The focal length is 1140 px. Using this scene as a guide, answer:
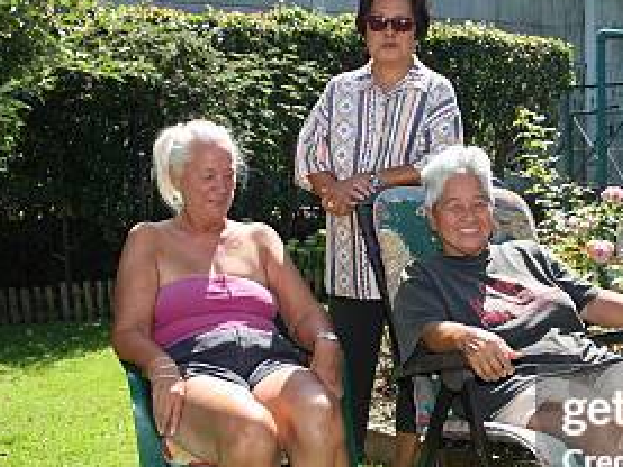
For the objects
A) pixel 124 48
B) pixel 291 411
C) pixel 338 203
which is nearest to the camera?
pixel 291 411

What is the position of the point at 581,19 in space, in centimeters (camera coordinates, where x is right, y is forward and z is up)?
(358, 1505, 285)

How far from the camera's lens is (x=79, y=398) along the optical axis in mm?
5874

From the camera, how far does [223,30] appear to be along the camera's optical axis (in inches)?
359

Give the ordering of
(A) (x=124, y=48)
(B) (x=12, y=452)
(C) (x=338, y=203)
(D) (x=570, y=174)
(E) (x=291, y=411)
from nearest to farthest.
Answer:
1. (E) (x=291, y=411)
2. (C) (x=338, y=203)
3. (B) (x=12, y=452)
4. (A) (x=124, y=48)
5. (D) (x=570, y=174)

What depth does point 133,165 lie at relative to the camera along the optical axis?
8826mm

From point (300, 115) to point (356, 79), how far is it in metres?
5.20

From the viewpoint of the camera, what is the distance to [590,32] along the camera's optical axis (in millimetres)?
15177

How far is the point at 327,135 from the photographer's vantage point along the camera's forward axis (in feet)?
12.9

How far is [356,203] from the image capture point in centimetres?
366

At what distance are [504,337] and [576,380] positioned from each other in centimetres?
25

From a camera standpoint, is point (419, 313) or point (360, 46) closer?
point (419, 313)

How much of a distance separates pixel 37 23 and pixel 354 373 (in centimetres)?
218

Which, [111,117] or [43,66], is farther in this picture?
[111,117]

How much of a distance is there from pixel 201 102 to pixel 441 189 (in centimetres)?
531

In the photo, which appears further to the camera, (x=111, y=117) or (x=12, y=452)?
(x=111, y=117)

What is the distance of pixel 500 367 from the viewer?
2885mm

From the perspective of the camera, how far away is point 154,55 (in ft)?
27.9

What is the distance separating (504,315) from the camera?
10.7 feet

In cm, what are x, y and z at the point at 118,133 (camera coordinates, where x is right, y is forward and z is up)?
(-143, 869, 74)

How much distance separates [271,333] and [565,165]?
987 cm

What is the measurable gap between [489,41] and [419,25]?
282 inches

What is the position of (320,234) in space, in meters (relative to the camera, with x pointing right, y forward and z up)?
(0.07, 8.78, -0.01)
